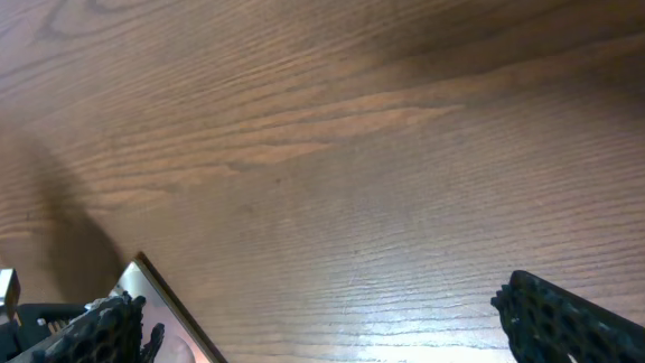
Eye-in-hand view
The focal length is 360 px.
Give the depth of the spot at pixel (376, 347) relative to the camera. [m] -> Depth: 0.285 meters.
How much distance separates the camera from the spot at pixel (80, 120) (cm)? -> Depth: 41.3 centimeters.
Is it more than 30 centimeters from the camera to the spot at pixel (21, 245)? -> Yes.
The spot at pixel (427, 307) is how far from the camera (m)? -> About 0.274 meters.
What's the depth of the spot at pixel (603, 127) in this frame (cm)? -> About 24.4 centimeters.
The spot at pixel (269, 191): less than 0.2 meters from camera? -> No.
